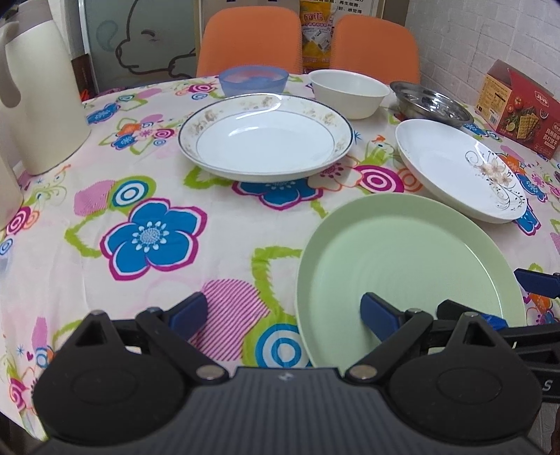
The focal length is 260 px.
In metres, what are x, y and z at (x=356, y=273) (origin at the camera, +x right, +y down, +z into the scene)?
(0.046, 0.028, 0.175)

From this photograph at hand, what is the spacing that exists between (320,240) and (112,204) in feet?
0.633

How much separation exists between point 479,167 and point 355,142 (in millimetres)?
179

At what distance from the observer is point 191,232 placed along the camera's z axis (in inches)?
7.52

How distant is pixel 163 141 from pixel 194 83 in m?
0.222

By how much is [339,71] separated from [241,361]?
1.327 feet

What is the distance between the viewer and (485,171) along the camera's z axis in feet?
0.883

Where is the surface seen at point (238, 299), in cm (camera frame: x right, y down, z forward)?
(-3.2, 4.2, 16.0)

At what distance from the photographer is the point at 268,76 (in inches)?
14.02

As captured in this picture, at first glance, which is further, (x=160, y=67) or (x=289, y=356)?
(x=160, y=67)

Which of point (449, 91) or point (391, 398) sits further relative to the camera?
point (449, 91)

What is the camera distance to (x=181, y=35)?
40.19 inches

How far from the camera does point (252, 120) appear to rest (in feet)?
0.953

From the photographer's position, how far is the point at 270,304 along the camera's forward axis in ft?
0.519

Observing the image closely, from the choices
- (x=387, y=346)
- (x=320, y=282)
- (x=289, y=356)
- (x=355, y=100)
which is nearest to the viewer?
(x=387, y=346)

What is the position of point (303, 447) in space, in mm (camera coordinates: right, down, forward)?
(3, 41, 37)

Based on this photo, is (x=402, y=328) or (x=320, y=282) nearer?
(x=402, y=328)

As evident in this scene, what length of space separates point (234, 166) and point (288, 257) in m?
0.111

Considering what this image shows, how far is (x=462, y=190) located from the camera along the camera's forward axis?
0.803ft

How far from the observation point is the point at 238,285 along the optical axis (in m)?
0.165

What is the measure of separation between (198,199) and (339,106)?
216 mm

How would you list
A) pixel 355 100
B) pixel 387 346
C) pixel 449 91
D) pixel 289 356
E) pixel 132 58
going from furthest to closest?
pixel 132 58 → pixel 449 91 → pixel 355 100 → pixel 289 356 → pixel 387 346

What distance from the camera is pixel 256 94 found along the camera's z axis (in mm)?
299
